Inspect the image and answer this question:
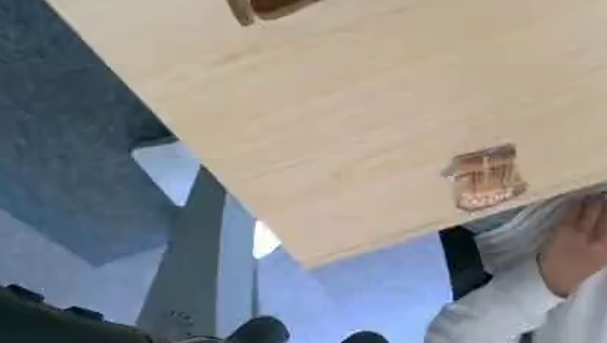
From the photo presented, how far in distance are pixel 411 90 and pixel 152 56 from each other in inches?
7.49

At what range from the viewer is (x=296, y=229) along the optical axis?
632 millimetres

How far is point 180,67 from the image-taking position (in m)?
0.448

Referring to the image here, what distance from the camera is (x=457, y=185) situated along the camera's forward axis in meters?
0.597

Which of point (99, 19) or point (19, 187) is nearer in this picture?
point (99, 19)

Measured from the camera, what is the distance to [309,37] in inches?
17.22

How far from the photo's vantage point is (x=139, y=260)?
220.2cm

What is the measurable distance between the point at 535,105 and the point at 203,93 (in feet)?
0.872

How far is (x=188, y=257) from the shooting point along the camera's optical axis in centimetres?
149.0

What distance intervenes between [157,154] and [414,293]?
1459mm

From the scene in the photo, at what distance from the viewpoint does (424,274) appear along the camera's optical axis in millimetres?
2606

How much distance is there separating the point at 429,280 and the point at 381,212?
2111 mm

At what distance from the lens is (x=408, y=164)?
56.8cm

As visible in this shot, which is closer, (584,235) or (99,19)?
(99,19)

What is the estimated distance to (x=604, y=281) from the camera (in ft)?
2.830

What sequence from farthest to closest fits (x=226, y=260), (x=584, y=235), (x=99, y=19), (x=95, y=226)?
1. (x=95, y=226)
2. (x=226, y=260)
3. (x=584, y=235)
4. (x=99, y=19)

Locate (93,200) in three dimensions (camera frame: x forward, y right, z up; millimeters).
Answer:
(1890, -600, -86)

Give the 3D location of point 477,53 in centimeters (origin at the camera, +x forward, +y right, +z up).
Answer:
(46.2, 12.7, 8.5)

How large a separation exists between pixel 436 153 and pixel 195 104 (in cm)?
21.3

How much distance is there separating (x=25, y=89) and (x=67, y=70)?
0.385ft

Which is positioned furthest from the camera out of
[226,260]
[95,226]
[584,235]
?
[95,226]

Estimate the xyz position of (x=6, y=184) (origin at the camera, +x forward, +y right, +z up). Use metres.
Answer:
(1.784, -0.796, -0.037)
